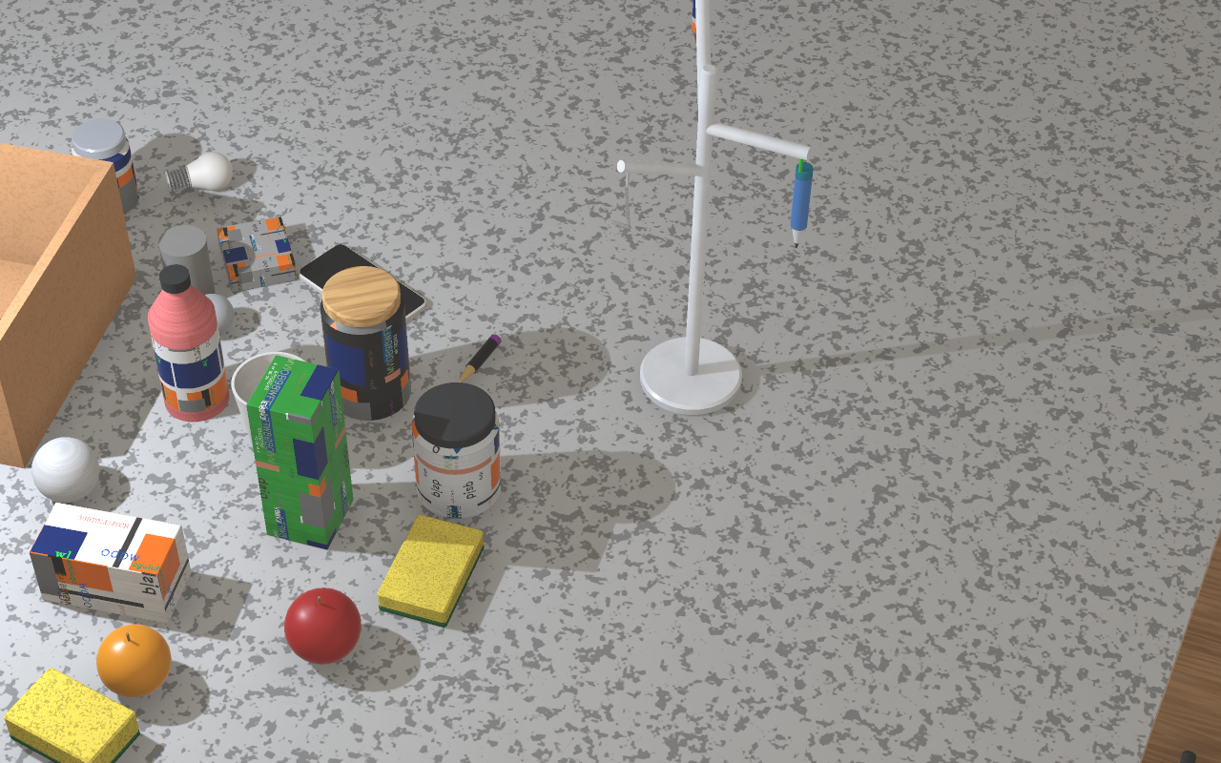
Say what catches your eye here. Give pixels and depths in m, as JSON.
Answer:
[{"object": "bulb", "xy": [202, 173], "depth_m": 2.459}, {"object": "jar", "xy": [456, 450], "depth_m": 2.064}]

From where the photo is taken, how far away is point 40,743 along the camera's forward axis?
1.914m

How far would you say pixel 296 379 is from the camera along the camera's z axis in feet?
6.584

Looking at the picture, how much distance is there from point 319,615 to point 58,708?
0.821 feet

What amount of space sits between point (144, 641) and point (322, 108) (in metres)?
0.878

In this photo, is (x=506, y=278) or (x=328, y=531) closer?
(x=328, y=531)

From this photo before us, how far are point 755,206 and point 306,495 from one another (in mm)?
712

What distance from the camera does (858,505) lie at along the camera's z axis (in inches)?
85.03

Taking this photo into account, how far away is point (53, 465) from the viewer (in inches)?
82.70

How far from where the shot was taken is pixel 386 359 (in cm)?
217.0

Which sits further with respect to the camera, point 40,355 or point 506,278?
point 506,278

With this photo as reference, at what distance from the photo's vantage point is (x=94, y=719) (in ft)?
6.295

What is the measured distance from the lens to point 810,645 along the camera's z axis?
80.04 inches

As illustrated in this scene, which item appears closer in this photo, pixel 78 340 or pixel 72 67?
pixel 78 340

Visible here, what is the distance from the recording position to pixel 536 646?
2.028 m

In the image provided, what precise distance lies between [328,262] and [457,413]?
0.396 metres

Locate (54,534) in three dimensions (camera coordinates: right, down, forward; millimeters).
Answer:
(-535, 147, 2021)

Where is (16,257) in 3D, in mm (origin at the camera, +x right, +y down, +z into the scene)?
(-676, -142, 2387)
